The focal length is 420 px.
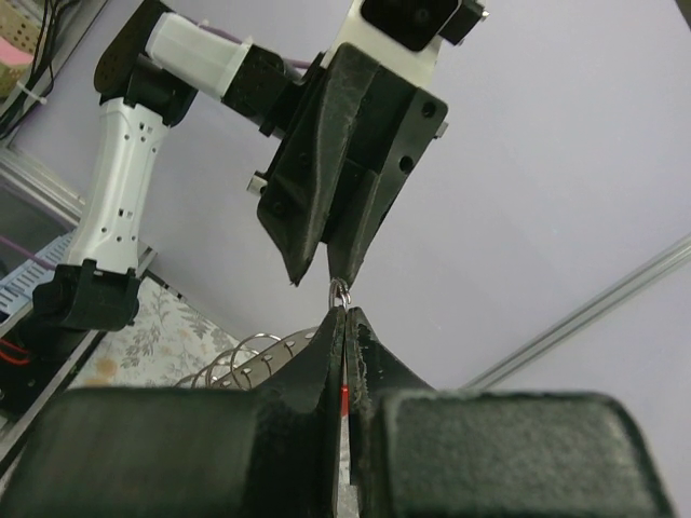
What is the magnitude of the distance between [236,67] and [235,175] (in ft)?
1.320

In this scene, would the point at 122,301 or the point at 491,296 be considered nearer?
the point at 122,301

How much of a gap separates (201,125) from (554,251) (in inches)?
27.77

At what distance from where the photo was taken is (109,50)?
47.3 cm

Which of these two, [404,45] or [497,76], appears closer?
[404,45]

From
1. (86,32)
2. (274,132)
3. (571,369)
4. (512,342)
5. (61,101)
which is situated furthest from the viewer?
(512,342)

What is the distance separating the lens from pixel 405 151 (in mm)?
215

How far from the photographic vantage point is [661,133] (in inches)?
29.41

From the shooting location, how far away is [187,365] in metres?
0.674

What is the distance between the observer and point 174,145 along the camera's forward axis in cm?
71.0

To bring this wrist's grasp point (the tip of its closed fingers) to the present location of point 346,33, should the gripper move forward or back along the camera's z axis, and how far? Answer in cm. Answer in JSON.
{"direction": "forward", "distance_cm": 7.8}

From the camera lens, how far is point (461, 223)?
0.808 meters

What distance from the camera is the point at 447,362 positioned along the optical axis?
0.963 metres

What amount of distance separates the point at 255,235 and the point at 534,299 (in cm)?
59.5

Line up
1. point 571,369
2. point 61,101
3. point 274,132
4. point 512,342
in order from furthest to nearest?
point 512,342 → point 571,369 → point 61,101 → point 274,132

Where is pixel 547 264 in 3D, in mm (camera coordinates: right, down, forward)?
(406, 2, 859)

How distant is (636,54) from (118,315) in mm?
862

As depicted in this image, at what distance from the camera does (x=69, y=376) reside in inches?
20.22

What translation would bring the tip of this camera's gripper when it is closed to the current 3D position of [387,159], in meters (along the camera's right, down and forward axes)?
(0.019, -0.071, 0.061)

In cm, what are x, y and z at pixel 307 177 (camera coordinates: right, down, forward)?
(-2.1, -4.4, 21.5)

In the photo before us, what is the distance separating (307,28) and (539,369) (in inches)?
31.84

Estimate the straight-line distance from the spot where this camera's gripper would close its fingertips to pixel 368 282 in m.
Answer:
0.707

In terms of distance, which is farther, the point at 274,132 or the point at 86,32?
the point at 86,32

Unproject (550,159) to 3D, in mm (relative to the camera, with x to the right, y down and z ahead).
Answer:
(363, -189, 759)

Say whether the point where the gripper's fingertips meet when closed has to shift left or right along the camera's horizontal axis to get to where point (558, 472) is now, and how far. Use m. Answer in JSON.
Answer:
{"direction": "right", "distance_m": 0.016}

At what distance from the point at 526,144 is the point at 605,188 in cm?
18.8

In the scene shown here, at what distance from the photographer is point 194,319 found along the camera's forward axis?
758 millimetres
